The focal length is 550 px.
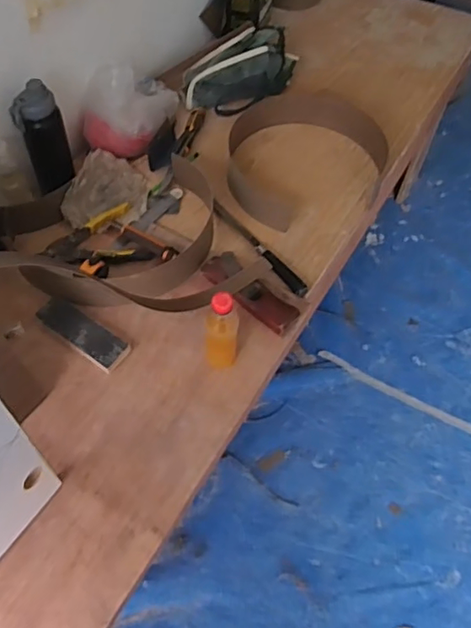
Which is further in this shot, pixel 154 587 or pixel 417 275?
pixel 417 275

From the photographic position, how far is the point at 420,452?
1490 mm

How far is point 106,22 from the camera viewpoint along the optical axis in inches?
40.23

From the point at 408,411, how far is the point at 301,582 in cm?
49.8

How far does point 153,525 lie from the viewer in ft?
2.57

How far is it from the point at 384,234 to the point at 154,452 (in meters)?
1.25

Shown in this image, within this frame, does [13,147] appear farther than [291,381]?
No

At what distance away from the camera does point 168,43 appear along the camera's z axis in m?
1.25

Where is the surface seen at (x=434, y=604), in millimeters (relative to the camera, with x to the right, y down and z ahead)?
(419, 616, 1314)

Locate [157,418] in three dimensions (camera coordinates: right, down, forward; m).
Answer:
(-0.122, 0.158, 0.865)

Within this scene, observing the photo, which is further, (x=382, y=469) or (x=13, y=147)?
(x=382, y=469)

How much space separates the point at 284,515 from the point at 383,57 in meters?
1.16

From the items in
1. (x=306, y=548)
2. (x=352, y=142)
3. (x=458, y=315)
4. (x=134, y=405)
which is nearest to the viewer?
(x=134, y=405)

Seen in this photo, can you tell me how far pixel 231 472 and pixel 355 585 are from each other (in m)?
0.36

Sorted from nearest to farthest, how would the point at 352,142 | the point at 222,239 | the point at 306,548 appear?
the point at 222,239 → the point at 352,142 → the point at 306,548

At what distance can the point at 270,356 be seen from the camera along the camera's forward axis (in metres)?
0.93

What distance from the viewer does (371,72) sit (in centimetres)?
132.8

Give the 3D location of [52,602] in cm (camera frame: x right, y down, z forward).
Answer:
(-23.8, 36.8, 73.6)

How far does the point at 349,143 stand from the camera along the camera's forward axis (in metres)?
1.23

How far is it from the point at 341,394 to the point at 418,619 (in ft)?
1.70

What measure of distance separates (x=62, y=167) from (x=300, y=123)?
543 millimetres

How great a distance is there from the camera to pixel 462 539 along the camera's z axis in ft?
4.54

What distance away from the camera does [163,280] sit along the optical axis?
36.96 inches
